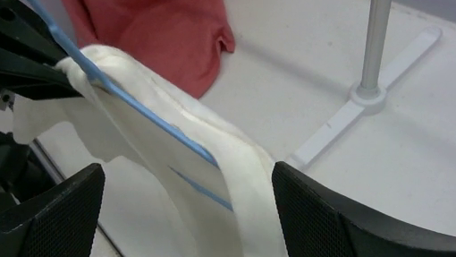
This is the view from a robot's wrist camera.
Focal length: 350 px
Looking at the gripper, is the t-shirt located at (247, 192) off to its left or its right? right
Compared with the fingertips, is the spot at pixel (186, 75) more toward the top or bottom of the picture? top
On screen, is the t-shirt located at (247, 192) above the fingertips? no
